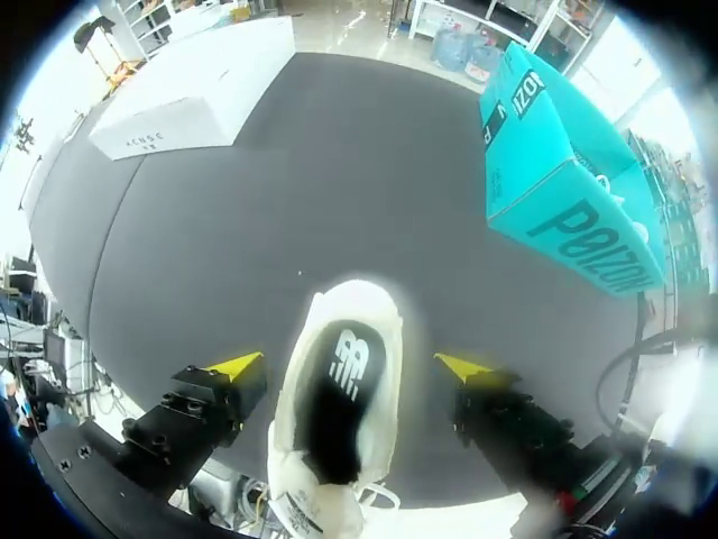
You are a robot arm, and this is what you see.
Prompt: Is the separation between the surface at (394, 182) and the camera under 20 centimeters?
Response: No

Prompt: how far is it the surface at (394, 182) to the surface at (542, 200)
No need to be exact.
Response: 17 centimeters

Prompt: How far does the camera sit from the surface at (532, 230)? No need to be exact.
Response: 22 centimeters

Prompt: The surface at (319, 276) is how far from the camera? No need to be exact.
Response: 24 centimeters

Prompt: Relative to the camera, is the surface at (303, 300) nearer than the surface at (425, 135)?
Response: Yes

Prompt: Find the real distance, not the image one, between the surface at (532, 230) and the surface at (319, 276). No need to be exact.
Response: 26 centimeters

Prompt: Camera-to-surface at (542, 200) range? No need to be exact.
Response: 17 centimeters

